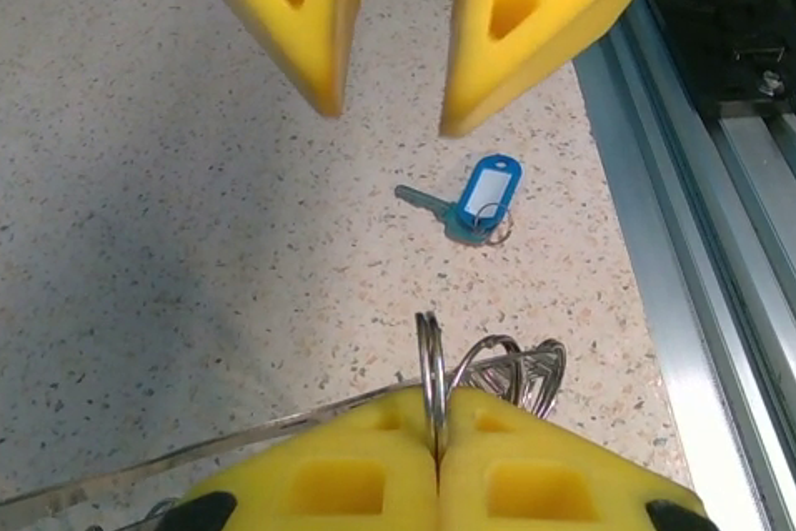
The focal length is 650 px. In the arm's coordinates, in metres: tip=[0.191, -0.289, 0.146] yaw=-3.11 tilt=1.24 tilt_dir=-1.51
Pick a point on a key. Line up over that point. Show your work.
Key: pixel (440, 208)
Going straight down, the gripper lands: below the picture
Offset right in the picture ~ -0.012 m
Offset up in the picture ~ 0.160 m
Picture right, in the arm's axes = (cos(yaw), sin(yaw)) = (cos(-3.11), sin(-3.11)) = (-1.000, -0.032)
Picture up, in the arm's axes = (-sin(yaw), cos(yaw)) = (0.032, -1.000)
Move = offset right * picture right + offset up * picture up = -0.012 * (-1.000, -0.032) + 0.160 * (0.032, -1.000) = (0.017, -0.160) m
New position = tip + move = (0.191, -0.289) + (0.017, -0.160) = (0.208, -0.449) m
Distance to move = sqrt(0.017**2 + (-0.160)**2) = 0.161 m
Lined up before the move (within 0.02 m)? 0.161 >= 0.02, so no
